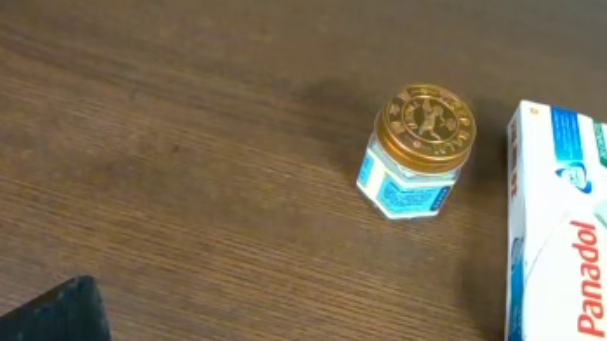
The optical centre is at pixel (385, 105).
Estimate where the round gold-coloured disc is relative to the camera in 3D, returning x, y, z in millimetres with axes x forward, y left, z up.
(225, -17, -6)

